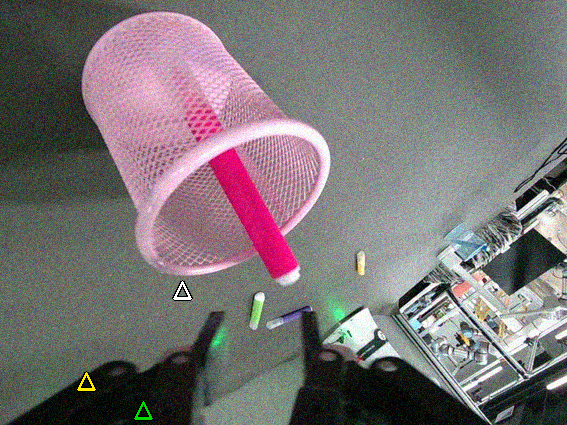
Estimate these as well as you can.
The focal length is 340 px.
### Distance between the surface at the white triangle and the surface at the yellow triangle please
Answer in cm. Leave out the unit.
27.7

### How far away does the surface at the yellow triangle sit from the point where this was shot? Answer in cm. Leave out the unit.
10.5

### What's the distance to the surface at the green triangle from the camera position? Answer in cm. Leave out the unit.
10.5

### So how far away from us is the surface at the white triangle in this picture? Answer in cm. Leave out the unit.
37.5

